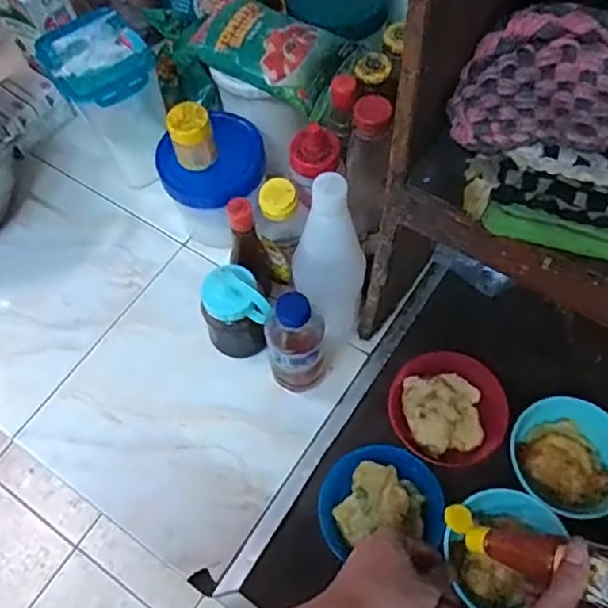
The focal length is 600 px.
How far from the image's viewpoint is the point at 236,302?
60.5cm

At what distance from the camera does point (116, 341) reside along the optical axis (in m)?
0.718

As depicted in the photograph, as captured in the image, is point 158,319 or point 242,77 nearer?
point 242,77

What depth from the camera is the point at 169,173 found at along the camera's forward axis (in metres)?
0.686

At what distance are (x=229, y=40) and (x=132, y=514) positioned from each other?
0.516m

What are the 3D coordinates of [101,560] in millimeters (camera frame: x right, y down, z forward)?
(-449, 568, 1343)

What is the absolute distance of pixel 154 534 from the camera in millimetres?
612

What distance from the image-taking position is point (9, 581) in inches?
52.52

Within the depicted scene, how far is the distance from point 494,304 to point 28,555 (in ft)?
3.942

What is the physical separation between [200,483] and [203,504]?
22 millimetres

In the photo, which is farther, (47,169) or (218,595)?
(47,169)

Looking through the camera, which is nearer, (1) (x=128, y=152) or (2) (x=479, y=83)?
(2) (x=479, y=83)

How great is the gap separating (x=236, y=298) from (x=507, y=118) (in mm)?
323

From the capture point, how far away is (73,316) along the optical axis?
72.8cm

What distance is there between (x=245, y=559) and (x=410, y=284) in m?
0.353

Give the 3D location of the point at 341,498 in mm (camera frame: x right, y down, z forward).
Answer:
(36, 189, 591)

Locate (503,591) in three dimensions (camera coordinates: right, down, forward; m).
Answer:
(0.180, 0.259, 0.551)

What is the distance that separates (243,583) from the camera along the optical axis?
0.594 metres

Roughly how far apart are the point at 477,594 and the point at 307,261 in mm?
340

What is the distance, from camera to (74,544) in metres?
1.358

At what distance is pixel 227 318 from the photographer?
611 mm

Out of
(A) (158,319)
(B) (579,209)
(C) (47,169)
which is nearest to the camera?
(B) (579,209)

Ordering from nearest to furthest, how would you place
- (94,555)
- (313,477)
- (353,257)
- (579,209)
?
(579,209)
(353,257)
(313,477)
(94,555)
